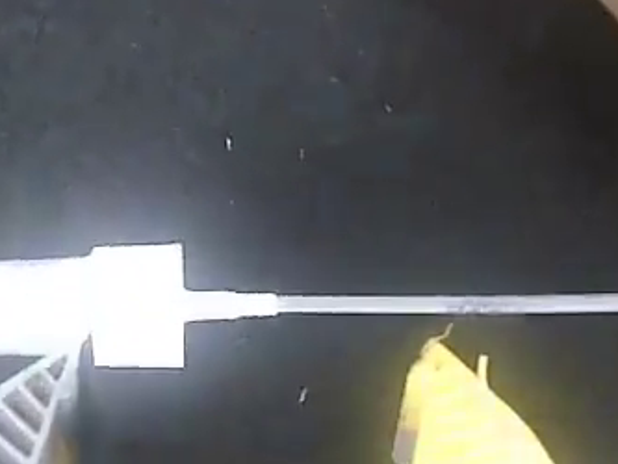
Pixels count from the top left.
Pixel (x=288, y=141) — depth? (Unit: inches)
6.5
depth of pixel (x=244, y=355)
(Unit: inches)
7.1
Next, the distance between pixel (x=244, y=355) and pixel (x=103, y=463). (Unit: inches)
1.6
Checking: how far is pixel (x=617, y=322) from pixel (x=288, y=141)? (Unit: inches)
3.3
